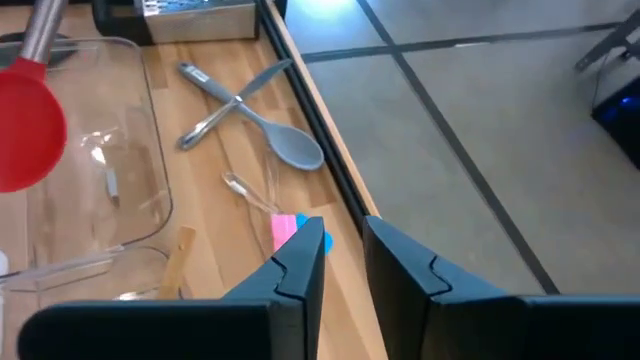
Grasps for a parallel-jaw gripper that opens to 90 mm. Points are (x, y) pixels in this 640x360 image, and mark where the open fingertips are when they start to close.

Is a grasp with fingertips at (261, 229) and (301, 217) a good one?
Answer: Yes

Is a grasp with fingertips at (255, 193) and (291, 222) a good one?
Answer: No

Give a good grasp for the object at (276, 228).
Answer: [[262, 231], [302, 226]]

